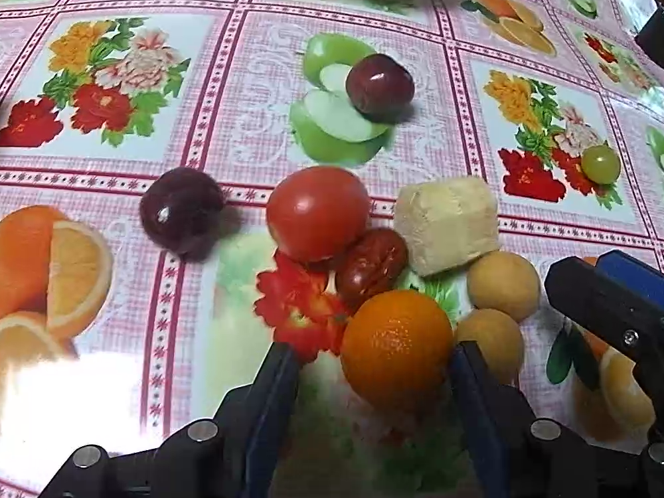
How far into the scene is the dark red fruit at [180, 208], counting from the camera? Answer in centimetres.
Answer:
Its depth is about 11.7 cm.
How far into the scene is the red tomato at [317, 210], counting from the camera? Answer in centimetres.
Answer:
Its depth is about 12.2 cm.
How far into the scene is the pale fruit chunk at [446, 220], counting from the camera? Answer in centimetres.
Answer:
Its depth is about 13.4 cm.
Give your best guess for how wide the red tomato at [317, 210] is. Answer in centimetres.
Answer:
Roughly 3.3 cm.
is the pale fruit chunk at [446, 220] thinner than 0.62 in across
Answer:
no
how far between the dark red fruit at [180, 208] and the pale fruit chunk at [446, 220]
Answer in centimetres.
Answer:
Around 8.6 cm.
